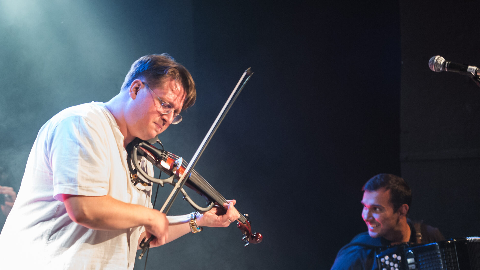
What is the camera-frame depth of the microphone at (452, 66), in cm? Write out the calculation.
Opposite edges: (428, 63), (479, 68)
True span across the view ≈ 16.3 cm
Span in the image = √((479 - 428)² + (68 - 63)²) = 51 px
Focal length ≈ 2180 px
Depth = focal length × true span / span in the image = 2180 × 16.3 / 51 = 696.7 cm
